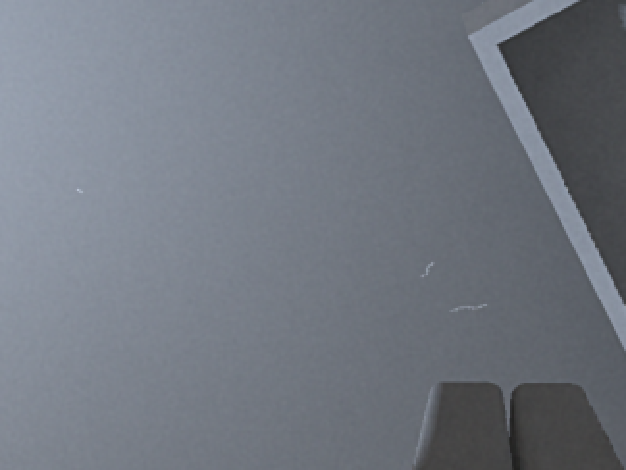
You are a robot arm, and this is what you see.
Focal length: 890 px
Question: What's the depth of the point at (445, 257) in this frame in cm? Digits only.
Answer: 18.6

Question: For this image, determine the depth of the point at (76, 22). Report lengths in cm. Digits only.
Answer: 17.9

Question: What's the camera's distance to the point at (220, 391) in cm? Digits only.
Answer: 20.4

Question: What's the depth of the point at (104, 101) in this frame in cm? Digits only.
Answer: 18.3

Question: Checking: how far is the point at (220, 391) from the point at (153, 128) in cm? Digits only.
Answer: 6.1

Question: Report the depth value at the point at (257, 74). Report lengths in cm. Digits only.
Answer: 17.7

Question: Range to the point at (47, 137) in cm? Digits only.
Answer: 18.7

